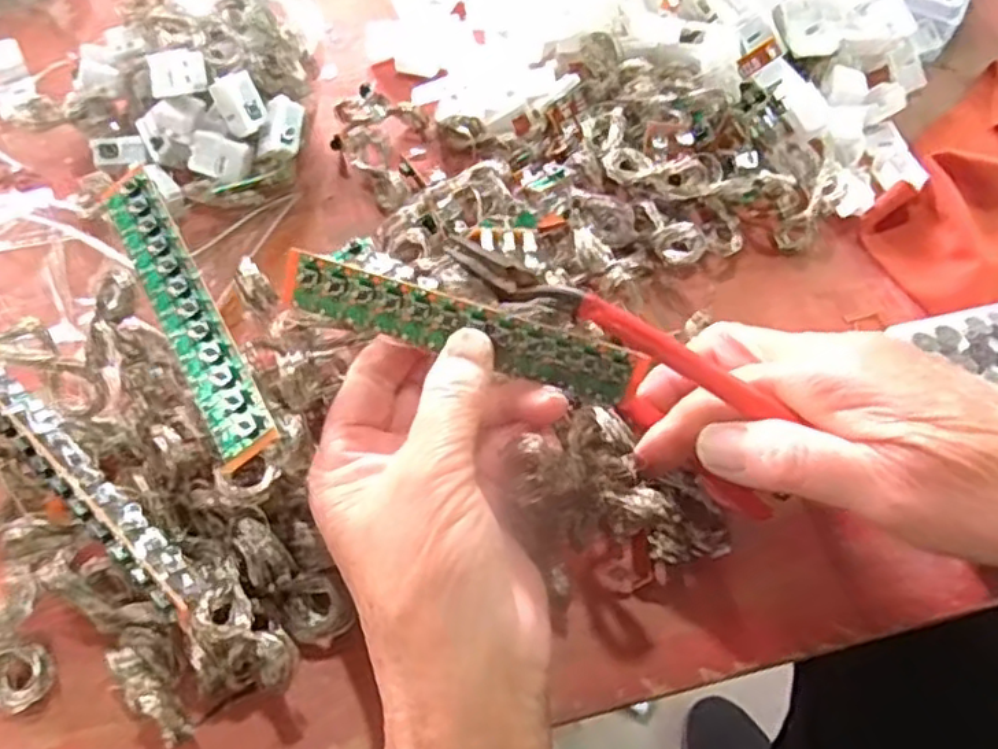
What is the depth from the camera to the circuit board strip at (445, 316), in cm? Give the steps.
Edge pixels: (295, 274), (634, 382)
Physical size across the line of sight ~ 12.1 cm
Size in pixels = sqrt((634 - 295)**2 + (382 - 274)**2) = 356 px
Focal length ~ 810 px
Depth = focal length * physical size / size in pixels = 810 * 12.1 / 356 = 27.5 cm
